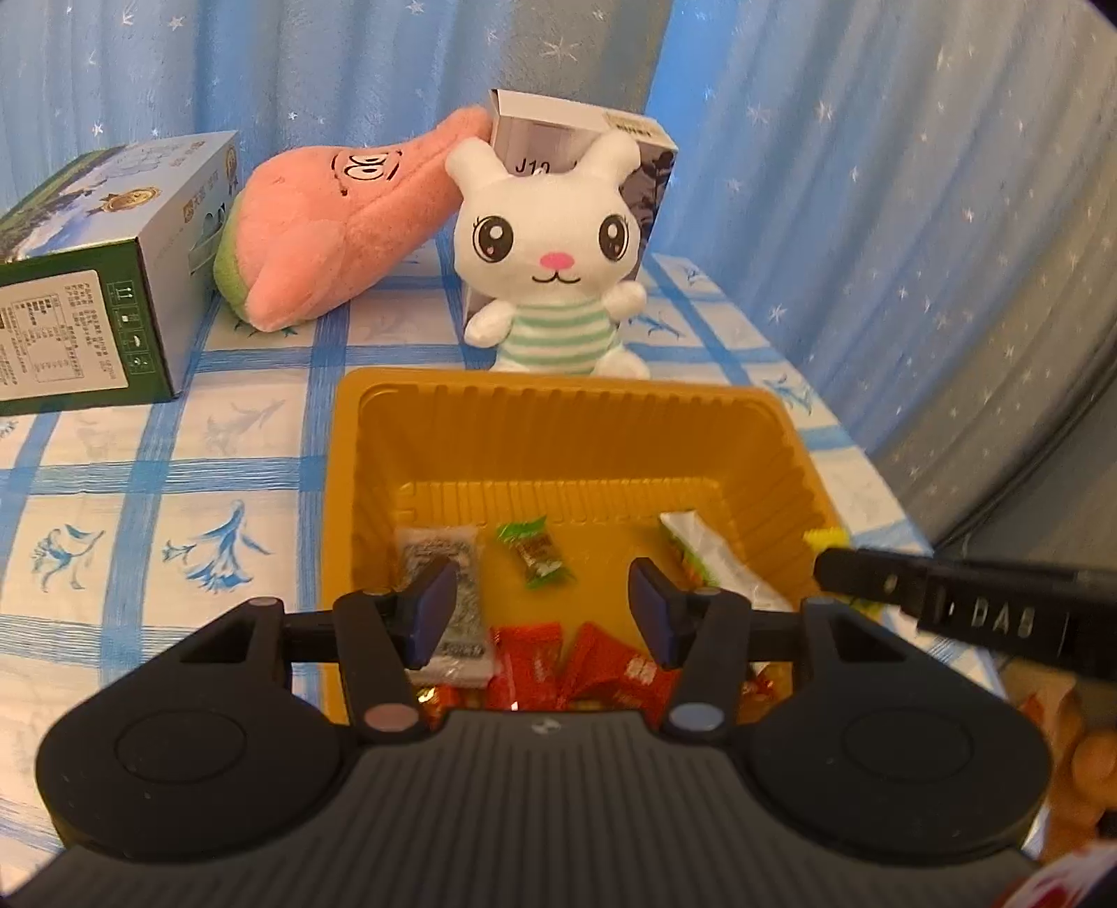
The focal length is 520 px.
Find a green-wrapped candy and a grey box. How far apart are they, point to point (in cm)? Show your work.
Green-wrapped candy: pixel (535, 552), depth ≈ 26.9 cm
Grey box: pixel (549, 141), depth ≈ 31.3 cm
Difference across the image ≈ 26.3 cm
Depth difference = 31.3 - 26.9 = 4.4 cm
Straight-line distance = √(difference across the image² + depth difference²) = √(26.3² + 4.4²) = 26.7 cm
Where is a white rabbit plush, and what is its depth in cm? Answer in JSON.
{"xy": [552, 266], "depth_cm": 30.2}
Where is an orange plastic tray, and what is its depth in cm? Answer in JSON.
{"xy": [559, 420], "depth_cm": 29.2}
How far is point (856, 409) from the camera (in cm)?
85.7
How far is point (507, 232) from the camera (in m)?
0.29
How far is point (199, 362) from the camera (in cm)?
32.6
